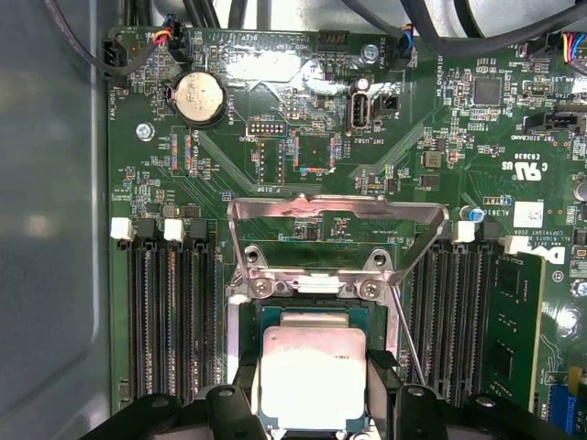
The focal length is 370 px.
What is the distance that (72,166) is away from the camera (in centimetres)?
13.7

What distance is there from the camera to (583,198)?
161 mm

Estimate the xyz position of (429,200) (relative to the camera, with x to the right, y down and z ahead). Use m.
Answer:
(0.061, -0.011, 0.162)

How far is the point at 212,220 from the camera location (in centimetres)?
16.0

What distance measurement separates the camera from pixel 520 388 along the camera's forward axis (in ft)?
0.452

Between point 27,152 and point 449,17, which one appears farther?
point 449,17

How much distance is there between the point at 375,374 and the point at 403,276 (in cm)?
4.6

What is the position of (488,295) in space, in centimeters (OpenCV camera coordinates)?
(8.7, 3.1, 15.9)

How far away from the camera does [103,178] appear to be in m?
0.155

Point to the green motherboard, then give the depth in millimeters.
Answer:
(303,137), 157 millimeters

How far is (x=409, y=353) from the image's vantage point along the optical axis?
0.164m

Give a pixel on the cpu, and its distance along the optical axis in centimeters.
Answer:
[314,376], 15.0 centimeters

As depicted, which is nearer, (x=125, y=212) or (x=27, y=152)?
(x=27, y=152)

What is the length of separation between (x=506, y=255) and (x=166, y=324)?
0.485ft

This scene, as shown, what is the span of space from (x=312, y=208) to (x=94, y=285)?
0.099 m

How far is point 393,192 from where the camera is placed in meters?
0.160

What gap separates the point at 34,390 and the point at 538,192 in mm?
212

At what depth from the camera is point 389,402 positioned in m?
0.114
